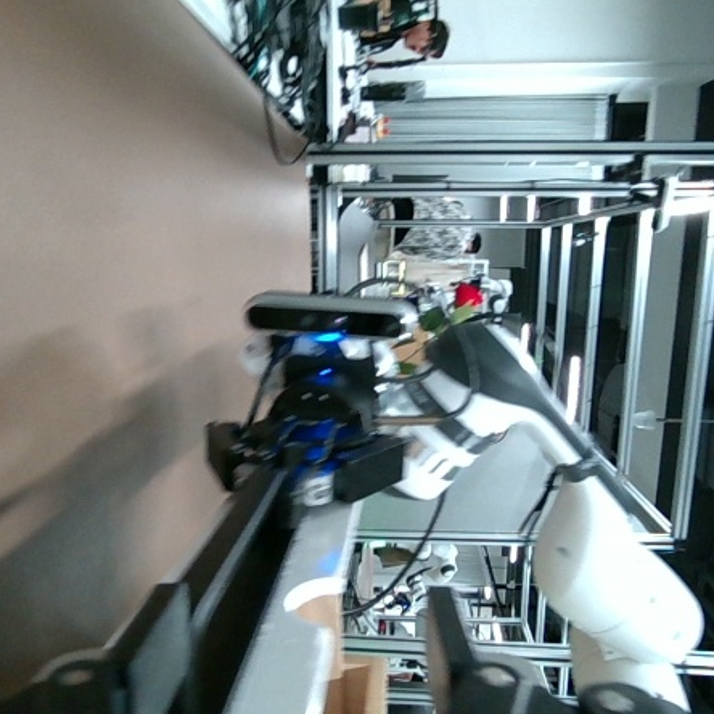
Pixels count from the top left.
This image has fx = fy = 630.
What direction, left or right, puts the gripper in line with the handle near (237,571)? left
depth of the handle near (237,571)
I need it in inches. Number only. 8.6
